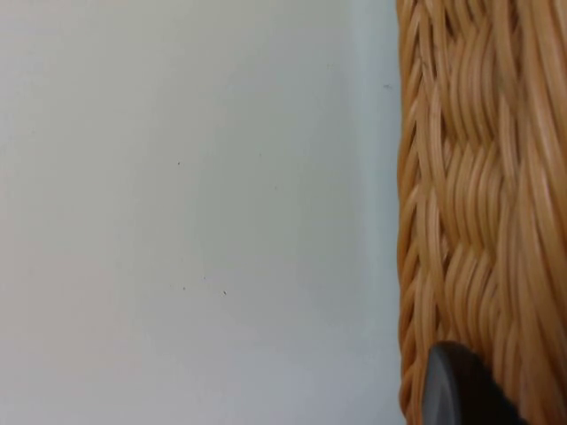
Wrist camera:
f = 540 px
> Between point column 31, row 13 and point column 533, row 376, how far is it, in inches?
approx. 9.7 inches
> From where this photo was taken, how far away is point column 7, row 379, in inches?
approx. 9.2 inches
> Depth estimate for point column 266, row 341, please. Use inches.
approx. 11.6 inches
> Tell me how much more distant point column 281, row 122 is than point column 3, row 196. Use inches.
approx. 2.8 inches
